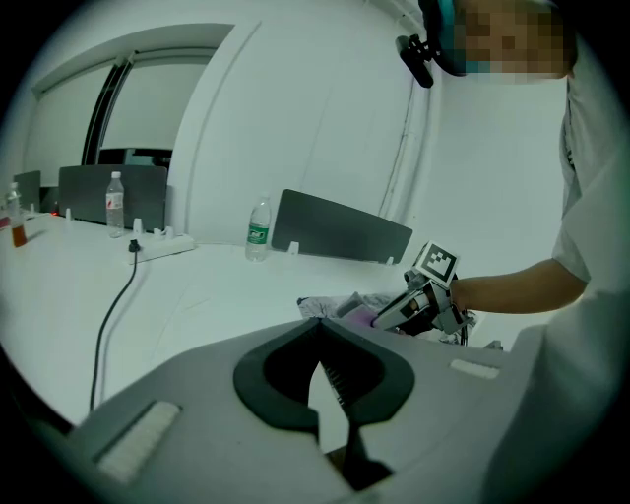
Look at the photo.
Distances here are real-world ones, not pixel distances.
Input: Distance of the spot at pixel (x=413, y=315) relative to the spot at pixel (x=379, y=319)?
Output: Approximately 59 millimeters.
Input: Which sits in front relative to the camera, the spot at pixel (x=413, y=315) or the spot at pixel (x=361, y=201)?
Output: The spot at pixel (x=413, y=315).
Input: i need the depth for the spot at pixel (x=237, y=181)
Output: Approximately 540 millimeters.
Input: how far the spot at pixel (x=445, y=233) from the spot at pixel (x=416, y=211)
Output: Approximately 249 millimeters.
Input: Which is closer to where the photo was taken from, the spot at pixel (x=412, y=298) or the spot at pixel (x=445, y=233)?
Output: The spot at pixel (x=412, y=298).
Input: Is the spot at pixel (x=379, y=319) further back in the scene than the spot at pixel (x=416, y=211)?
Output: No.
